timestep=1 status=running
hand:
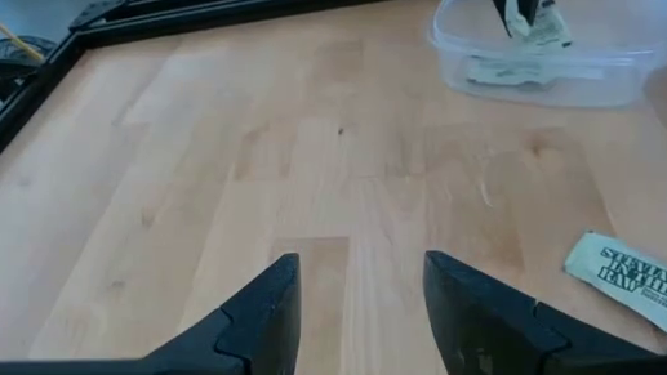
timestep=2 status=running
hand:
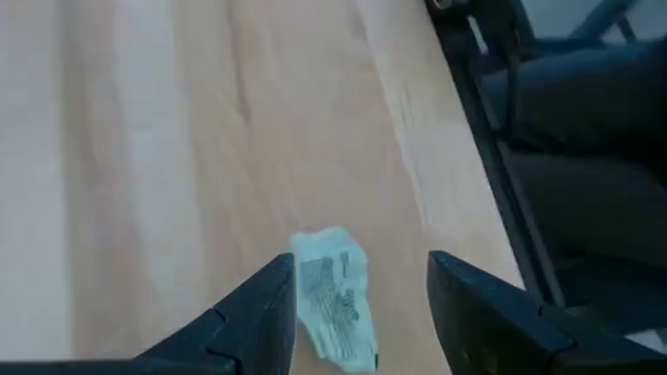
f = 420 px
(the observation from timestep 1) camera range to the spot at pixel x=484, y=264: 22 cm
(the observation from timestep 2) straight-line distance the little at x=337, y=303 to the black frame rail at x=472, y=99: 14 cm
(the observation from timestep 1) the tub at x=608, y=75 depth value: 29 cm
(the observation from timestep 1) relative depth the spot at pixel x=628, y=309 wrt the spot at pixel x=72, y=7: -266 cm
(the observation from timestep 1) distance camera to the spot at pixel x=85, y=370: 3 cm
